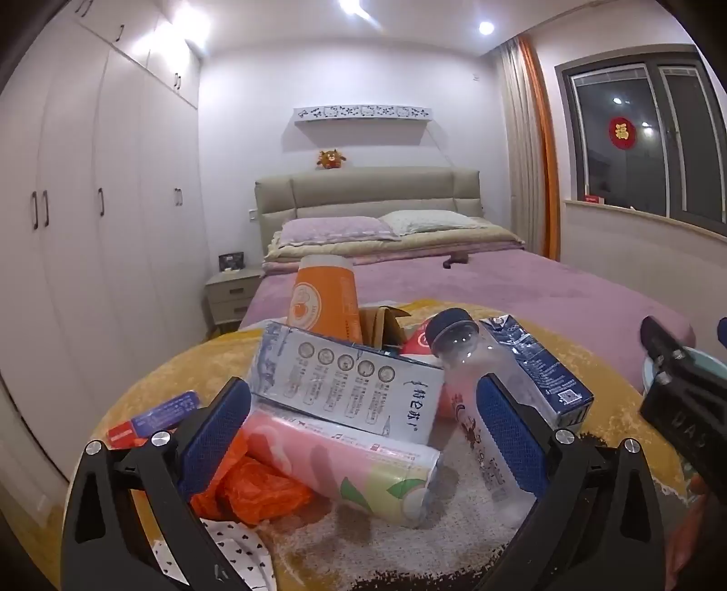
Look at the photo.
the point at (547, 283) depth estimate ... 41.7 inches
the point at (344, 160) distance from viewpoint ... 83.2 inches
estimated depth of the point at (419, 480) ... 4.6 inches
depth to the point at (215, 391) ... 9.8 inches
the point at (346, 400) depth (from camera) ... 7.1 inches
the point at (318, 189) camera distance ... 78.5 inches
the point at (349, 89) range from camera ... 74.3 inches
